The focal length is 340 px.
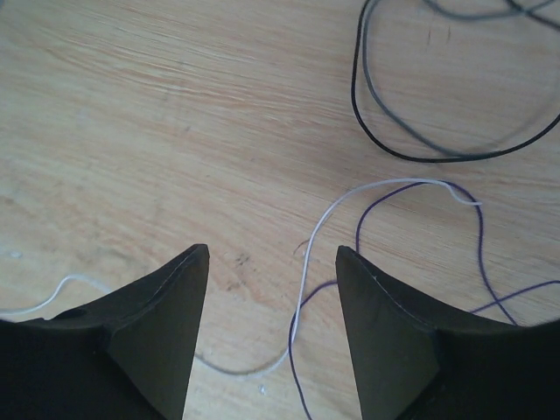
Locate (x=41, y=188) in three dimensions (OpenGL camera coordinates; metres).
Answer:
(-0.178, 0.016, -0.265)

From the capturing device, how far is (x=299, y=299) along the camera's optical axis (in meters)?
0.23

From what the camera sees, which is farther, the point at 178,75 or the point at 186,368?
the point at 178,75

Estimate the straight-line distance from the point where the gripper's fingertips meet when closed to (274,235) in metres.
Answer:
0.09

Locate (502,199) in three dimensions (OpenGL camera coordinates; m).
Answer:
(0.152, 0.006, -0.218)

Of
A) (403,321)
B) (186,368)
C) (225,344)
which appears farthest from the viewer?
(225,344)

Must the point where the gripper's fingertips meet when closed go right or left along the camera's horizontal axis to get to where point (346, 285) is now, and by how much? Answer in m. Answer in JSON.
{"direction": "right", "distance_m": 0.034}

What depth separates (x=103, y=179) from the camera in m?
0.26

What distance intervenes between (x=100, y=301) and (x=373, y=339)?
0.238 feet

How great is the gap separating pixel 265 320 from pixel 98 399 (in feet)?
0.60

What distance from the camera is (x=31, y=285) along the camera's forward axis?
26.3 centimetres

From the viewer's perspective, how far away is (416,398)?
2.62 inches

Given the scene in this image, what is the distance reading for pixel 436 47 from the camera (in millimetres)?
228

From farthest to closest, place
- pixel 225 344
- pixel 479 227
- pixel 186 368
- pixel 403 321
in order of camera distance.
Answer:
1. pixel 225 344
2. pixel 479 227
3. pixel 186 368
4. pixel 403 321

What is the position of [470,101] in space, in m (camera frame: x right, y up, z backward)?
(0.134, 0.072, -0.223)

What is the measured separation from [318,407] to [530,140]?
228 millimetres

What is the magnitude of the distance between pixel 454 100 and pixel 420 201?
72 mm

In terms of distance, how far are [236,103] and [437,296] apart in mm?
192

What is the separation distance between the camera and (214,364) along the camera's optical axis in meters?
0.24

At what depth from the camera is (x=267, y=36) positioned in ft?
0.80

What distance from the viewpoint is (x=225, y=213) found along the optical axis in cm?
24.4

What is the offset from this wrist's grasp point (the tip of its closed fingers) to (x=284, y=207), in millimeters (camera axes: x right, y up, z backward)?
(15, 19, -89)

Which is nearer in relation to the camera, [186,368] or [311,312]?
[186,368]

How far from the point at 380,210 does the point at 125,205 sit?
18.4cm

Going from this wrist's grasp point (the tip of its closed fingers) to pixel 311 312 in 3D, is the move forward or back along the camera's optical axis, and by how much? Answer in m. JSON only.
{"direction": "forward", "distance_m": 0.084}

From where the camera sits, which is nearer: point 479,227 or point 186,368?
point 186,368

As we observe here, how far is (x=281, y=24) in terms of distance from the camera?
243 mm
